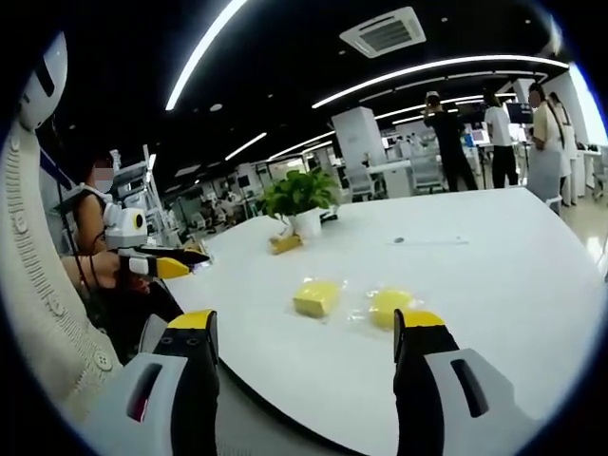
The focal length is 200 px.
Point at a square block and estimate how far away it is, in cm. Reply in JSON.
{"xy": [317, 297], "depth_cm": 42.2}
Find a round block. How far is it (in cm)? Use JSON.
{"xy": [389, 306], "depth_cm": 32.8}
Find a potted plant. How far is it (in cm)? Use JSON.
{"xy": [301, 199], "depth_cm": 84.6}
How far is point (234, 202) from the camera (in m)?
5.65
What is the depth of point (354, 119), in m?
4.92
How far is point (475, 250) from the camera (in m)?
0.40
